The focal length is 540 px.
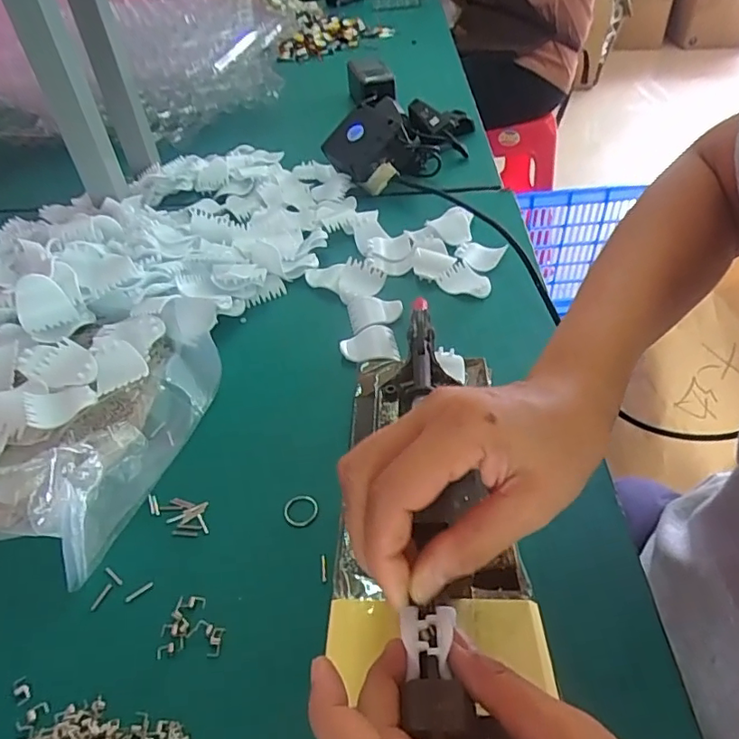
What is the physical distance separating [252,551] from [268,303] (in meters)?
0.241

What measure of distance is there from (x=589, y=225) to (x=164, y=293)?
48.20 inches

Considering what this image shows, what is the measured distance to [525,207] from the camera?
1342 millimetres

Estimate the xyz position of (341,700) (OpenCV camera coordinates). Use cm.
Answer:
(-1.0, 12.0, 19.7)

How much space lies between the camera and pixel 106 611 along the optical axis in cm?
30.1

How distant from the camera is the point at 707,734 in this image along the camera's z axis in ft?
0.837

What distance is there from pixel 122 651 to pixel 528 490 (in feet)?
0.741

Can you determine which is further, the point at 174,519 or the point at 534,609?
the point at 174,519

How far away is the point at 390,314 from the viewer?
0.457 meters

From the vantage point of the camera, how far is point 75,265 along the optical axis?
1.481ft

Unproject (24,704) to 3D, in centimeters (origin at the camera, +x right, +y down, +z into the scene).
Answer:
(-17.0, 16.6, 26.9)

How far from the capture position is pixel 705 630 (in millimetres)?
294

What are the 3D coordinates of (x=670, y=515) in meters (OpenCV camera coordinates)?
(0.218, 0.106, 0.393)

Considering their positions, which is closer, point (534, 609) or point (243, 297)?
point (534, 609)

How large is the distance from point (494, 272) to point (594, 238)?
42.04 inches

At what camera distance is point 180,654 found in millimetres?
281

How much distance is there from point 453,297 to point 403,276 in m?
0.055

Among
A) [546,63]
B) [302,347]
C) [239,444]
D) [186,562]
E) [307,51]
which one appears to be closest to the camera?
[186,562]

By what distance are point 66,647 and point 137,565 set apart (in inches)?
2.01

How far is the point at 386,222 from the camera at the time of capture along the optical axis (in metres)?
0.561

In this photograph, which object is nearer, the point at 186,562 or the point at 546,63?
the point at 186,562

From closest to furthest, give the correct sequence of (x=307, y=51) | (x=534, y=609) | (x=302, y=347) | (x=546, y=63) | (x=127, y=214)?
(x=534, y=609) < (x=302, y=347) < (x=127, y=214) < (x=307, y=51) < (x=546, y=63)

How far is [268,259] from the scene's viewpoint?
506 mm
